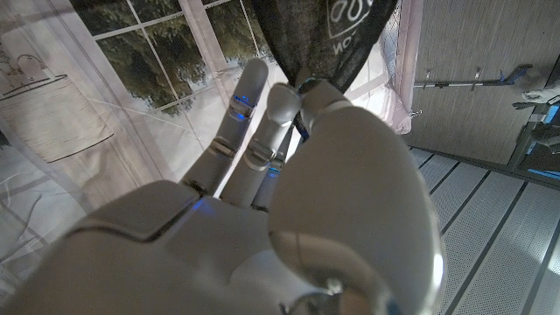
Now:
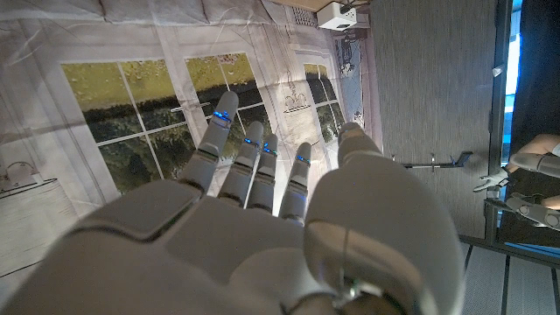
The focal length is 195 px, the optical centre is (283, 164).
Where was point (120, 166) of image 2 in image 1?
[123, 65]
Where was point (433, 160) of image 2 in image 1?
[477, 76]
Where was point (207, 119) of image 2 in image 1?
[206, 9]
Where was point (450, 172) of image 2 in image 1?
[493, 91]
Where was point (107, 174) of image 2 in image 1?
[113, 73]
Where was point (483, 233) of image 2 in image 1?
[507, 159]
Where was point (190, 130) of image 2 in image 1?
[188, 23]
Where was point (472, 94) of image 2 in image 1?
out of view
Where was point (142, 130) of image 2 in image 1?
[136, 22]
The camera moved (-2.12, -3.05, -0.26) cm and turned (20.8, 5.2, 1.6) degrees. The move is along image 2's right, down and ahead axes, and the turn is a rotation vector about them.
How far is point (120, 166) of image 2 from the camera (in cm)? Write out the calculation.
Same point in image 1: (123, 65)
Lens distortion: small, but non-square pixels can throw off triangulation
Depth by eye ≈ 36.6 cm
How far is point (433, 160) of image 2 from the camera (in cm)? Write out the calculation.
Same point in image 1: (477, 76)
Lens distortion: small, but non-square pixels can throw off triangulation
Depth by eye ≈ 162.5 cm
